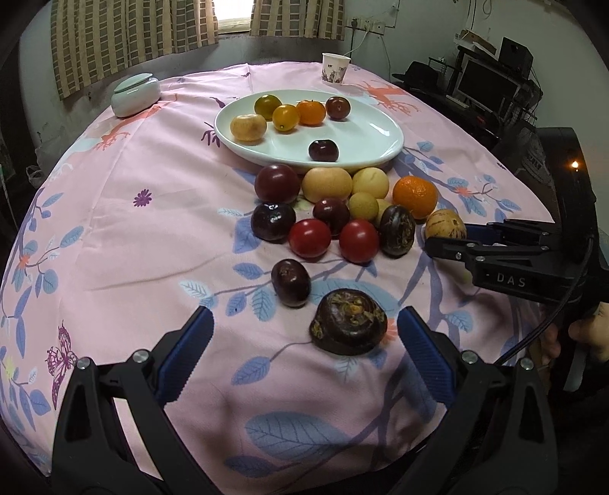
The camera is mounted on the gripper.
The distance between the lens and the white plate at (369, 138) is 31cm.
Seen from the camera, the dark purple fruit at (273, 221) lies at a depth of 18cm.
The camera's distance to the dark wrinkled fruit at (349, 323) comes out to 13cm.
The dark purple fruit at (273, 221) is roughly 3cm across.
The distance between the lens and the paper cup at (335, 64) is 45cm.
